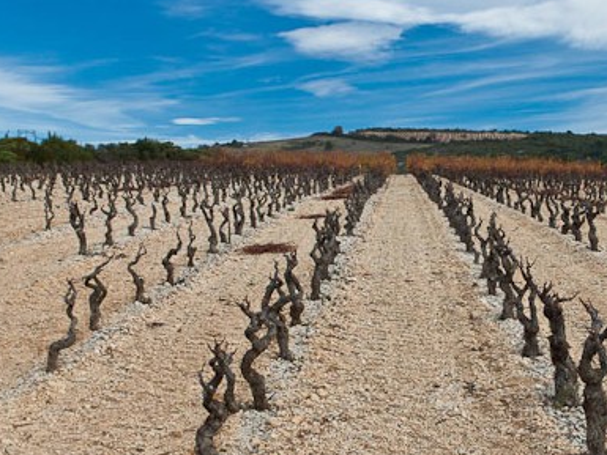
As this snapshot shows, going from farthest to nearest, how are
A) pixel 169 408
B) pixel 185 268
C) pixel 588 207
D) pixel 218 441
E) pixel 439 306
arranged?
pixel 588 207, pixel 185 268, pixel 439 306, pixel 169 408, pixel 218 441

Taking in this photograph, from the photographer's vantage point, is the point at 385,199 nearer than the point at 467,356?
No

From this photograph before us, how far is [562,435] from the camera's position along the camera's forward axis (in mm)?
9519

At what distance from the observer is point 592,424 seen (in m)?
8.59

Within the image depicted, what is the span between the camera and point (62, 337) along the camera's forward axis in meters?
16.7

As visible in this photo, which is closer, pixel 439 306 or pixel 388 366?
pixel 388 366

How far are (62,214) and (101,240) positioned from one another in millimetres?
10481

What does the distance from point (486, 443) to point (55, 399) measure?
7.15m

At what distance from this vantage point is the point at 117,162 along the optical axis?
8379cm

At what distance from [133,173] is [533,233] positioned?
47.9 metres

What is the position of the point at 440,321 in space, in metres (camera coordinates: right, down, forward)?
(3.05, 2.10, 16.72)

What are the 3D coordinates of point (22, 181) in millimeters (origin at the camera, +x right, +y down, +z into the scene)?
(-19419, -2999, 57614)

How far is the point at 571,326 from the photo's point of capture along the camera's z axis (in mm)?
15676

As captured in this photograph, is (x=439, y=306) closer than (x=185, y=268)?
Yes

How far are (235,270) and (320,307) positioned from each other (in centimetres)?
609

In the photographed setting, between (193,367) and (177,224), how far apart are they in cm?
2369

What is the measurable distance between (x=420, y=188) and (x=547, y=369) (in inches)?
2422

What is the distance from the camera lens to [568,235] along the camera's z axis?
32.4 m

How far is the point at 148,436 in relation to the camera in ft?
36.3

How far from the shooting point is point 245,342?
15328 millimetres

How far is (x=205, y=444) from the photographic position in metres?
9.09

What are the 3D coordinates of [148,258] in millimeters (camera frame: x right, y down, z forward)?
(-5091, 1126, 26736)

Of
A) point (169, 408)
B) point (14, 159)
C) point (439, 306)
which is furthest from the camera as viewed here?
point (14, 159)
